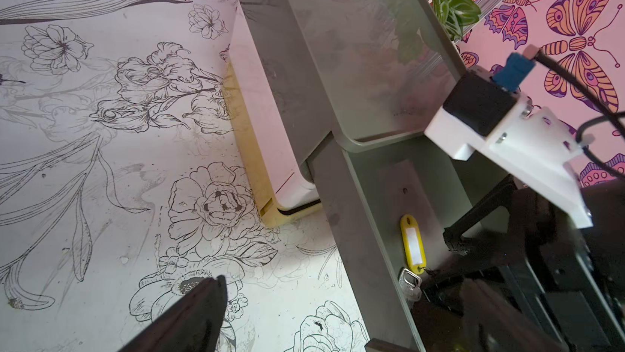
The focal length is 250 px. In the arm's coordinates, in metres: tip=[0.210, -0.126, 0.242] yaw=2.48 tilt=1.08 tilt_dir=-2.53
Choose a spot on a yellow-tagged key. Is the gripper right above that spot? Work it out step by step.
Yellow-tagged key: at (410, 227)
Where the gripper would land: (238, 304)
Offset right in the picture ≈ 0.112 m
Offset up in the picture ≈ 0.056 m
Picture right, in the arm's axes = (cos(yaw), sin(yaw)) = (cos(2.48), sin(2.48)) = (-0.789, 0.614)
Picture up, in the arm's axes = (-sin(yaw), cos(yaw)) = (-0.614, -0.789)
Move = offset right × picture right + offset up × picture up = 0.112 × (-0.789, 0.614) + 0.056 × (-0.614, -0.789) = (-0.123, 0.025) m
Target = tip + move = (0.210, -0.126) + (-0.123, 0.025) = (0.087, -0.101) m
Distance to move = √((-0.123)² + 0.025²) = 0.126 m
Lined up (within 0.02 m)? 0.126 ≥ 0.02, so no
